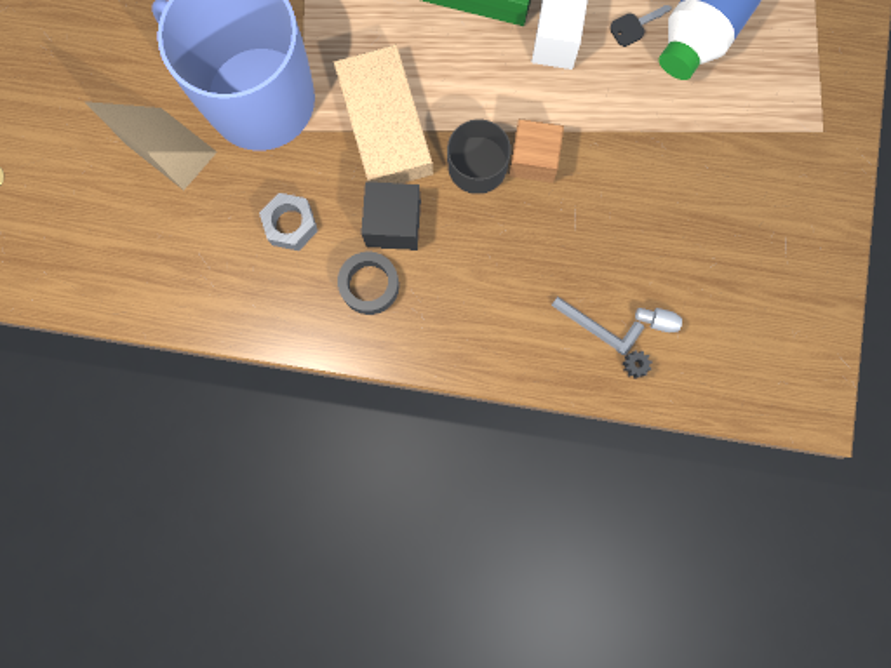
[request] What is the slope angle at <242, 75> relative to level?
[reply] 0 deg
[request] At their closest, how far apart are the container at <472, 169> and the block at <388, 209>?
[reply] 30 mm
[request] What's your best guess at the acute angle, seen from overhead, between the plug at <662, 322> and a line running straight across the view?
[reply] 15 deg
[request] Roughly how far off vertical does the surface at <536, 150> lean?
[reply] 90 deg
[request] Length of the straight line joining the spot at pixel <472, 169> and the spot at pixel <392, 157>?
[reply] 69 mm
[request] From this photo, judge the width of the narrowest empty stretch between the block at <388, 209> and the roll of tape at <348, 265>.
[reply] 8 mm
